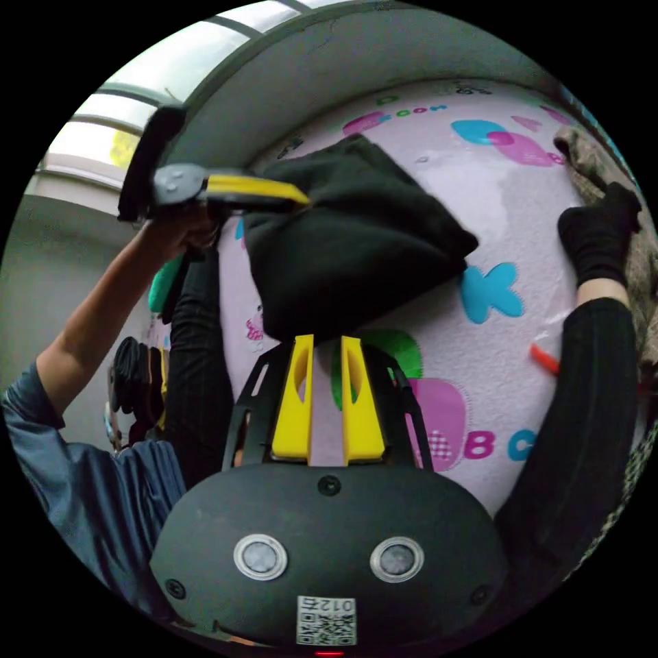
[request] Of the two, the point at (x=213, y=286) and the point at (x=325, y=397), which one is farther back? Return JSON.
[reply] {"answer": "point at (x=213, y=286)"}
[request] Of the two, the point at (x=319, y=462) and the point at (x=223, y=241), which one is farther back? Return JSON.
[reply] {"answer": "point at (x=223, y=241)"}
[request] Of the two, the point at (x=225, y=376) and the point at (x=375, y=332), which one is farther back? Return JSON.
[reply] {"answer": "point at (x=225, y=376)"}
